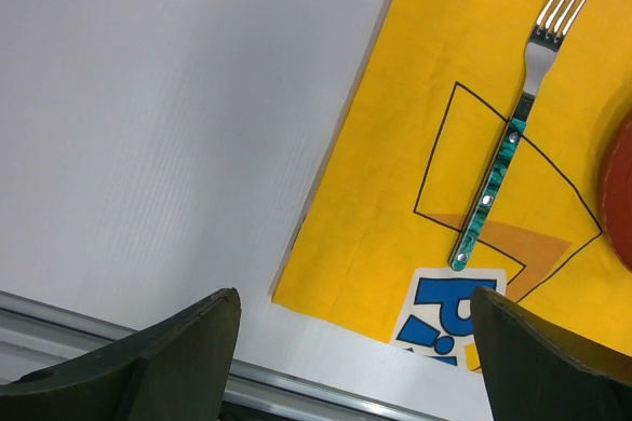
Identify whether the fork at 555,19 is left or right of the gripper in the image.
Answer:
right
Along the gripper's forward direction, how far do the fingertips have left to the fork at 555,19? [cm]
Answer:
~21.3 centimetres
